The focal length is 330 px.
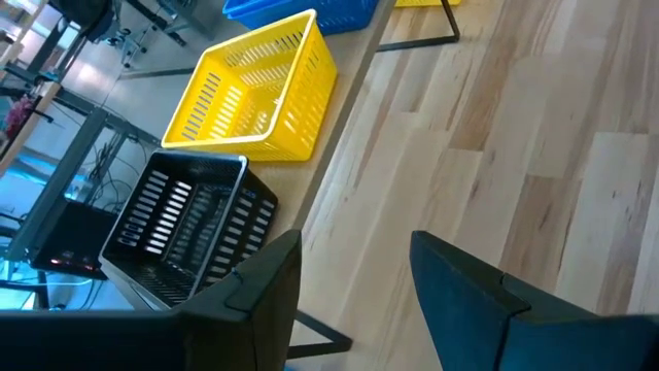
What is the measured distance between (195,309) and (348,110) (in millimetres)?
246

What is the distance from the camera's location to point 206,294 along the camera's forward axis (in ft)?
0.21

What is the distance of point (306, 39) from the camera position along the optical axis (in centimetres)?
25.4

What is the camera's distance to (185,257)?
0.34 metres

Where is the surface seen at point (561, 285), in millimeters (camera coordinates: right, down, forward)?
(187, 79, 269)

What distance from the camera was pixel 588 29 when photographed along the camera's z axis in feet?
1.12

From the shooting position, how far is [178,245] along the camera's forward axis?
0.34 meters

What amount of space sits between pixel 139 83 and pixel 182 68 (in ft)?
3.13

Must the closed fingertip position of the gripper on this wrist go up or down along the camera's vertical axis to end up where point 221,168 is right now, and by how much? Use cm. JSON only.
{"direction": "up", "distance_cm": 3.6}

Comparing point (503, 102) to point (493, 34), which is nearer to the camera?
point (503, 102)

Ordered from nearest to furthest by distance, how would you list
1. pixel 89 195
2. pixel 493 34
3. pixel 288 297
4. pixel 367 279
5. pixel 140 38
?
1. pixel 288 297
2. pixel 367 279
3. pixel 493 34
4. pixel 89 195
5. pixel 140 38

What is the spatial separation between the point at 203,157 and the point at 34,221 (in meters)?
3.10

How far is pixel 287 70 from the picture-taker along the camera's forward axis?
1.074 feet

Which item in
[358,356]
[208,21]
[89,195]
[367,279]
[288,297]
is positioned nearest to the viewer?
[288,297]

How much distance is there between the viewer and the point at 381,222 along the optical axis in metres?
0.39

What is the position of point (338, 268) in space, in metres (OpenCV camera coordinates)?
(0.007, 0.094, 0.395)

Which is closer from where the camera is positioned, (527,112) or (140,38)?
(527,112)

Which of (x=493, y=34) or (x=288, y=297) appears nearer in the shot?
(x=288, y=297)

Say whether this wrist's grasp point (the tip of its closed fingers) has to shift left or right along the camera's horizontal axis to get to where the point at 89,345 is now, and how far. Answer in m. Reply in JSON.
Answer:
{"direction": "left", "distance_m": 0.035}

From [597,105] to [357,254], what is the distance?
0.913 feet

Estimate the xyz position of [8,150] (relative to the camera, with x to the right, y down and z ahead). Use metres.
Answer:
(-2.039, -0.237, 2.082)

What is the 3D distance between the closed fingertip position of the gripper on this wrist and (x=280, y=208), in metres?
0.17

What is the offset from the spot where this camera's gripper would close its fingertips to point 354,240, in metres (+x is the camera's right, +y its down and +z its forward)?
(0.017, 0.043, 0.288)

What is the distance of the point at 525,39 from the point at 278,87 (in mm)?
285

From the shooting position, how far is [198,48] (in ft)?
10.68

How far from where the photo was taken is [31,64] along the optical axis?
3365 millimetres

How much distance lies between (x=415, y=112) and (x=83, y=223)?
3002 millimetres
